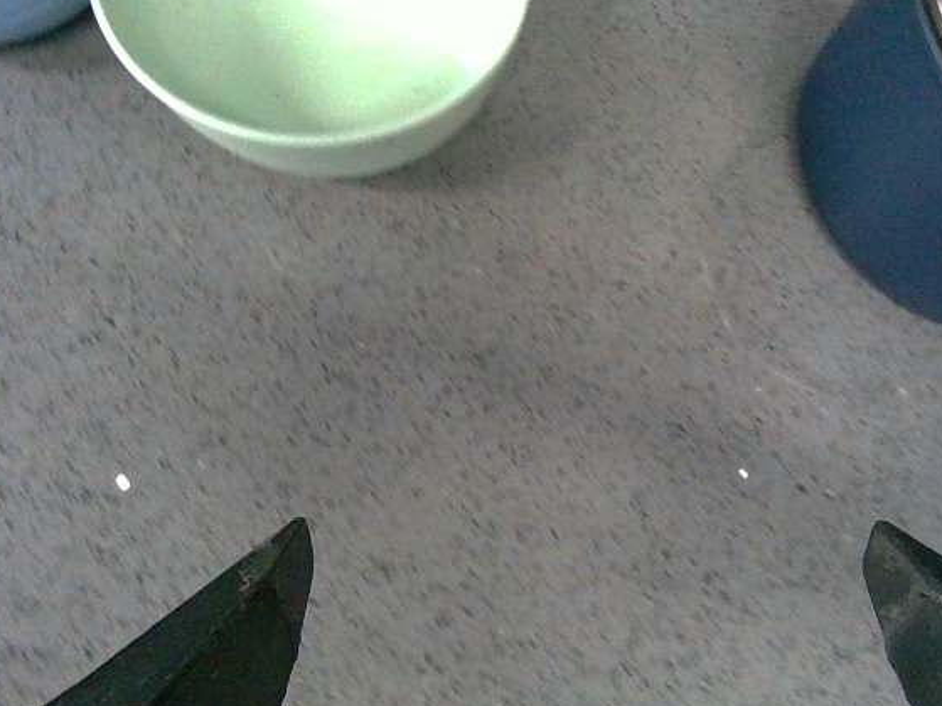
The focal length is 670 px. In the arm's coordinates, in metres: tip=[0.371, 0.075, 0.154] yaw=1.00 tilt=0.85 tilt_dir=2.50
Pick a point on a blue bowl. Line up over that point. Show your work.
Blue bowl: at (22, 5)
Where the gripper would land: (508, 575)
Gap right in the picture ≈ -0.169 m
Gap up in the picture ≈ 0.177 m
Picture right, in the arm's axes = (cos(yaw), sin(yaw)) = (cos(1.00), sin(1.00)) = (0.540, 0.841)
Picture up, in the arm's axes = (-sin(yaw), cos(yaw)) = (-0.841, 0.540)
Move = gap right × picture right + gap up × picture up = -0.169 × (0.540, 0.841) + 0.177 × (-0.841, 0.540) = (-0.240, -0.047) m
Target = tip + move = (0.371, 0.075) + (-0.240, -0.047) = (0.131, 0.028) m
Length of the move = √((-0.240)² + (-0.047)²) = 0.245 m
Lined up before the move (within 0.02 m)? 0.245 ≥ 0.02, so no
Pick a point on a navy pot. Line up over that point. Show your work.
Navy pot: at (929, 201)
Where the gripper would land: (508, 575)
Gap right in the picture ≈ 0.131 m
Gap up in the picture ≈ 0.118 m
Picture right, in the arm's axes = (cos(yaw), sin(yaw)) = (cos(1.00), sin(1.00)) = (0.540, 0.841)
Picture up, in the arm's axes = (-sin(yaw), cos(yaw)) = (-0.841, 0.540)
Move = gap right × picture right + gap up × picture up = 0.131 × (0.540, 0.841) + 0.118 × (-0.841, 0.540) = (-0.028, 0.174) m
Target = tip + move = (0.371, 0.075) + (-0.028, 0.174) = (0.343, 0.249) m
Length of the move = √((-0.028)² + 0.174²) = 0.176 m
Lined up before the move (within 0.02 m)? 0.176 ≥ 0.02, so no
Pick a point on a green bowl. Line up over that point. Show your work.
Green bowl: at (344, 74)
Where the gripper would land: (508, 575)
Gap right in the picture ≈ -0.071 m
Gap up in the picture ≈ 0.188 m
Picture right, in the arm's axes = (cos(yaw), sin(yaw)) = (cos(1.00), sin(1.00)) = (0.540, 0.841)
Picture up, in the arm's axes = (-sin(yaw), cos(yaw)) = (-0.841, 0.540)
Move = gap right × picture right + gap up × picture up = -0.071 × (0.540, 0.841) + 0.188 × (-0.841, 0.540) = (-0.196, 0.042) m
Target = tip + move = (0.371, 0.075) + (-0.196, 0.042) = (0.175, 0.117) m
Length of the move = √((-0.196)² + 0.042²) = 0.200 m
Lined up before the move (within 0.02 m)? 0.200 ≥ 0.02, so no
